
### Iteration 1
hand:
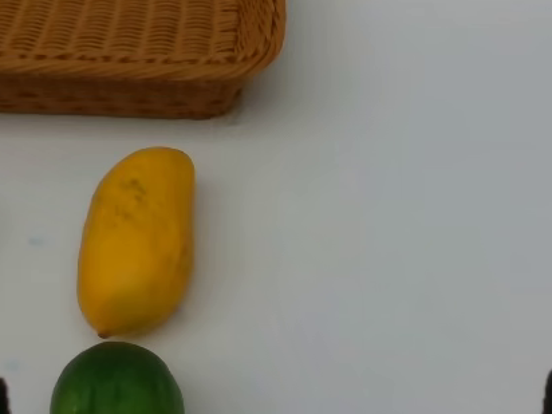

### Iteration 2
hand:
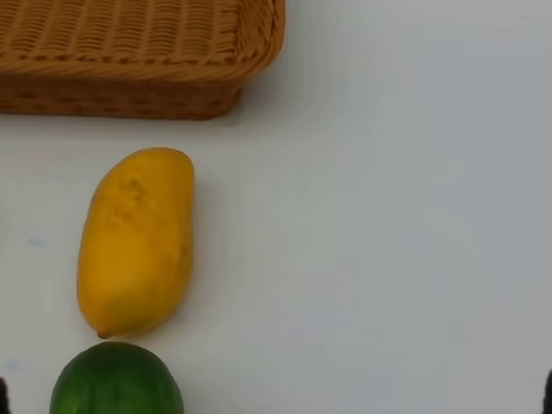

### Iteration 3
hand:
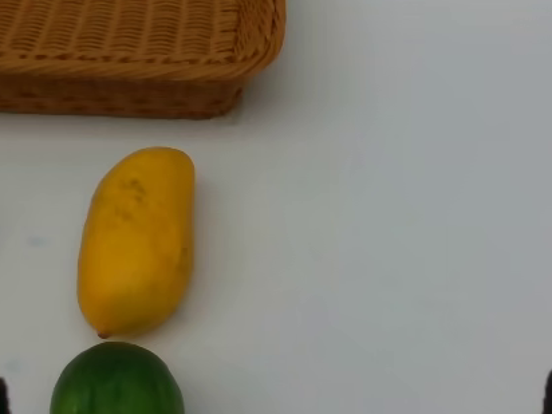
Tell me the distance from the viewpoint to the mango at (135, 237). The mango at (135, 237) sits about 406 millimetres away.
